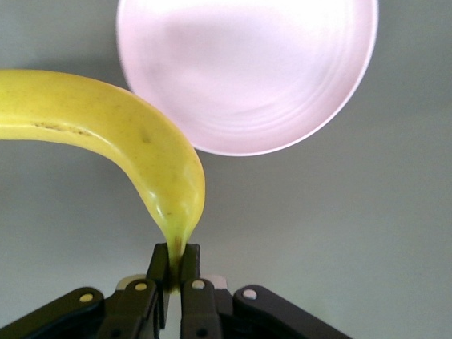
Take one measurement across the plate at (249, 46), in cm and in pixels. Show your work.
Physical span ~ 20.0 cm
Edge pixels: (119, 54), (370, 54)
Span in the image = 370 - 119 = 251 px
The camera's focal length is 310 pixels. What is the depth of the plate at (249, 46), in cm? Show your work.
Depth = focal length * physical span / span in the image = 310 * 20.0 / 251 = 24.7 cm
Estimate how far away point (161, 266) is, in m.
0.136
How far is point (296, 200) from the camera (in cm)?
34.0
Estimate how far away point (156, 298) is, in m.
0.114
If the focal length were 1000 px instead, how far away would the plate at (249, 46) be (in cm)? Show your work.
Depth = focal length * physical span / span in the image = 1000 * 20.0 / 251 = 79.7 cm
